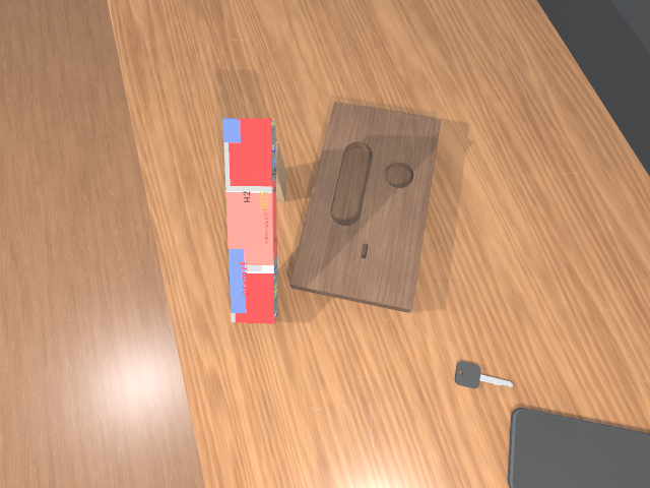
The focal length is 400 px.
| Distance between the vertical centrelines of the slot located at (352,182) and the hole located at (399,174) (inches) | 2 |
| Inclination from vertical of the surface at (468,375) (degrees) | 89 |
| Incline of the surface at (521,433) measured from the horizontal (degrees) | 0 |
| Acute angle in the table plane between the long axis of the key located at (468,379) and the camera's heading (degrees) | 72 |
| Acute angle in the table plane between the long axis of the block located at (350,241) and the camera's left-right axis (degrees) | 78 |
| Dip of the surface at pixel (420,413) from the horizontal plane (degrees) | 0 |
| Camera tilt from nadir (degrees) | 18 |
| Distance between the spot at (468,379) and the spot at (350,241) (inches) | 7 |
